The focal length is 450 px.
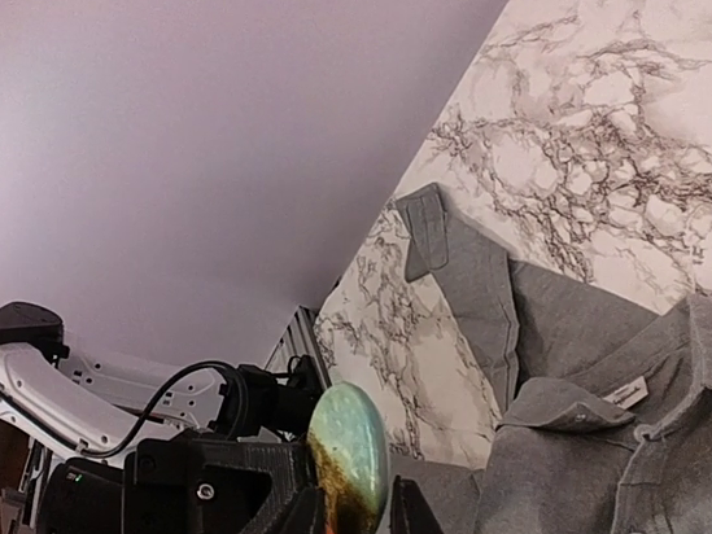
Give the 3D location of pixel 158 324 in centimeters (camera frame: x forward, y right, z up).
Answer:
(70.8, -33.5, -9.7)

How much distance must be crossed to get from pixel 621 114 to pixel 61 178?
27.43 inches

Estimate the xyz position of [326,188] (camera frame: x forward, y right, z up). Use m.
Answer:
(0.680, -0.046, 0.120)

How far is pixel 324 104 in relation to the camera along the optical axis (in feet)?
2.04

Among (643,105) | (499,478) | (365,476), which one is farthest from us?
(643,105)

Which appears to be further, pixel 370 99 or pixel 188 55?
pixel 370 99

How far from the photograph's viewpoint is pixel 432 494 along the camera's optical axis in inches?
13.46

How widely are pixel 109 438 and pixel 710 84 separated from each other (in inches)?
20.50

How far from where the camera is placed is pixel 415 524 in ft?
0.24

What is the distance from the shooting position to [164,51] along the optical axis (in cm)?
52.2

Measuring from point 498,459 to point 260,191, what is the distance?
0.56 metres

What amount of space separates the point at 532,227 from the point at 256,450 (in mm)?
324

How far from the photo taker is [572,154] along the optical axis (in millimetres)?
362

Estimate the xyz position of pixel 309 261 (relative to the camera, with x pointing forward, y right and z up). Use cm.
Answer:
(73.1, -7.6, 1.0)

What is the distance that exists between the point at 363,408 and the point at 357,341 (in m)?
0.47

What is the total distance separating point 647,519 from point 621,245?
21.3cm

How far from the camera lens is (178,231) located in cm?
64.7

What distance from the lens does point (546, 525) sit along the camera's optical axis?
5.52 inches

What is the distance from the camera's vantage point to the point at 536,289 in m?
0.34

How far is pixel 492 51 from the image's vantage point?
0.53 m

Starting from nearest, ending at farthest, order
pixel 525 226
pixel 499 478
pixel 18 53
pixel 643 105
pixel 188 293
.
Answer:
pixel 499 478 < pixel 643 105 < pixel 525 226 < pixel 18 53 < pixel 188 293

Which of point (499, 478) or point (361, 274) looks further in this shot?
point (361, 274)

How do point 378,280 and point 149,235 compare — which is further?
point 149,235
